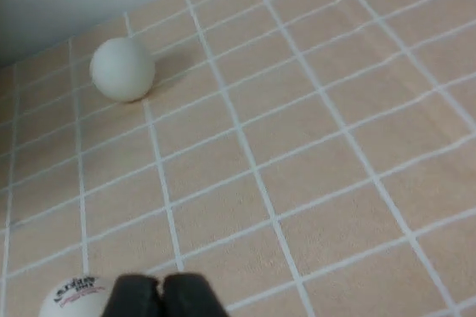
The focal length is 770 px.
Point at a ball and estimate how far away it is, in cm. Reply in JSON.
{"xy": [121, 64], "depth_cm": 45.9}
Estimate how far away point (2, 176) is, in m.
0.482
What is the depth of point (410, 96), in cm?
37.0
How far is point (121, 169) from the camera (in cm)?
43.0
